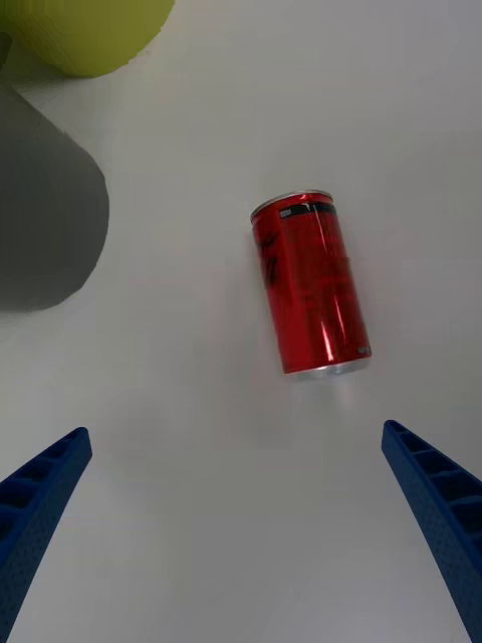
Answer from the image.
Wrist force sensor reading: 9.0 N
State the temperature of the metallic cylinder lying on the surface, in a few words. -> Can't tell from a photo.
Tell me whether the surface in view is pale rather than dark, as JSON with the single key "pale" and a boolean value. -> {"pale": true}
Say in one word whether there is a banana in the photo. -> No
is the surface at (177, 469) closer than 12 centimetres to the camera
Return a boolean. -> false
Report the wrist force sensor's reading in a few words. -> 9.0 N
